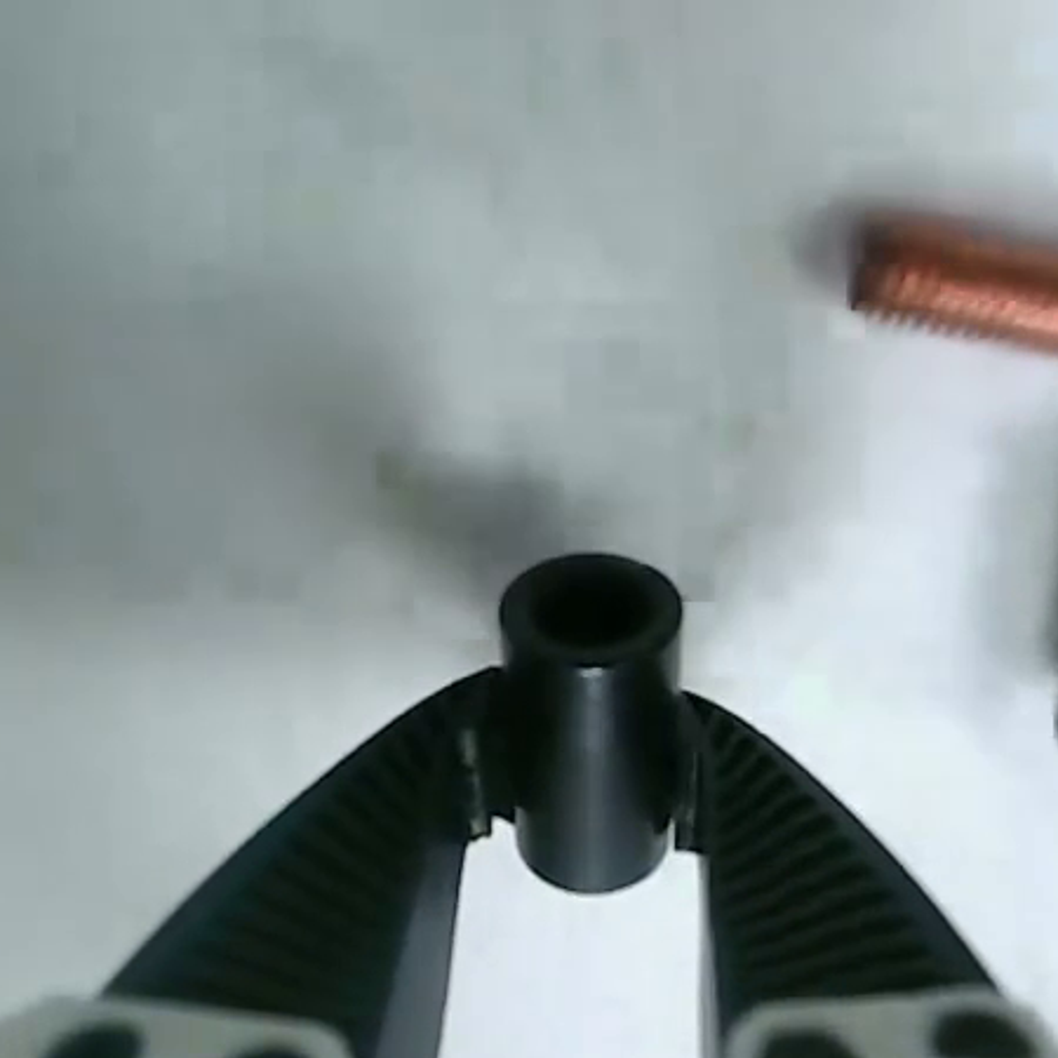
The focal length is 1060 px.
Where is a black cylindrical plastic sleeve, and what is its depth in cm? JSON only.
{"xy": [588, 694], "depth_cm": 10.9}
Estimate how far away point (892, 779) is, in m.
0.143
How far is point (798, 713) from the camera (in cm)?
13.8
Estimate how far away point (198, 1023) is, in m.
0.076
